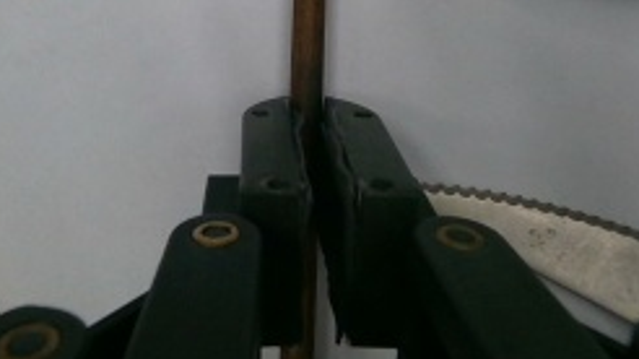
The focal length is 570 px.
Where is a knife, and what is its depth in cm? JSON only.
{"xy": [627, 269], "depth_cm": 10.6}
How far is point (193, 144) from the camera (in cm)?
11.0
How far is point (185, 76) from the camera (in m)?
0.11
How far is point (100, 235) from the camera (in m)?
0.11
